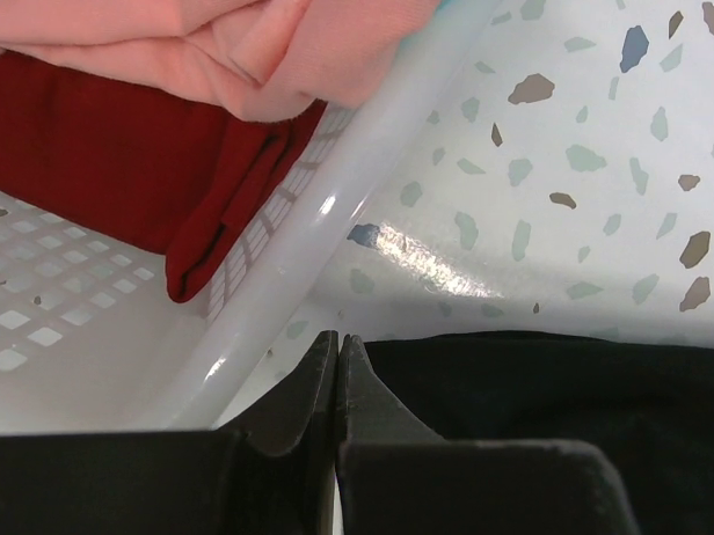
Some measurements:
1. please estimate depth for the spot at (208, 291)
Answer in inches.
6.2
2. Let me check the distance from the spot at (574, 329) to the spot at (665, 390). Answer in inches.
1.9
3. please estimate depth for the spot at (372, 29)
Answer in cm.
9.1
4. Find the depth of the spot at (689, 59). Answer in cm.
21.1
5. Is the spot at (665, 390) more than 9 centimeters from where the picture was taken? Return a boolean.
true
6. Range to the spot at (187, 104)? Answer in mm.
154
